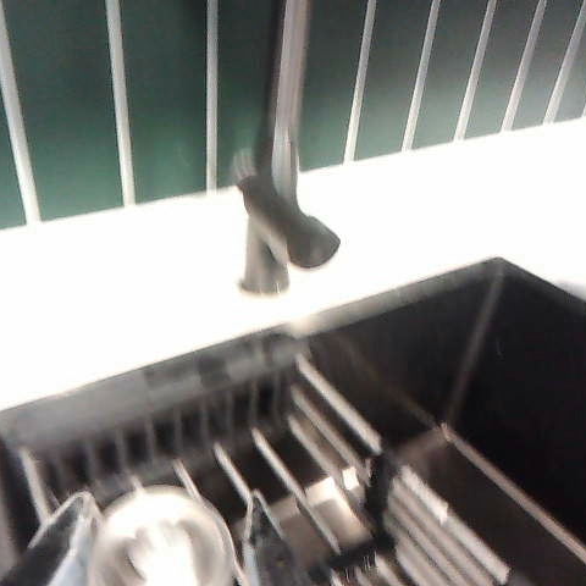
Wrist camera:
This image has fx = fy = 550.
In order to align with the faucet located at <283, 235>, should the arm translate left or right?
The answer is right.
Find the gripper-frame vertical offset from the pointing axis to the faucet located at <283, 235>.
Go 65 millimetres down.
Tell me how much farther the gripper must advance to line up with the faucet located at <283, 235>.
277 millimetres ahead.
